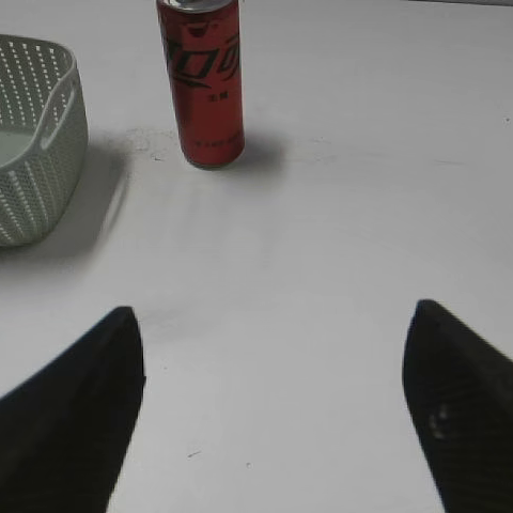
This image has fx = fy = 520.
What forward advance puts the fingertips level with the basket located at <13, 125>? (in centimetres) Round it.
36

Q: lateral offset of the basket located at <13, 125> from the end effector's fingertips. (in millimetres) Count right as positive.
-220

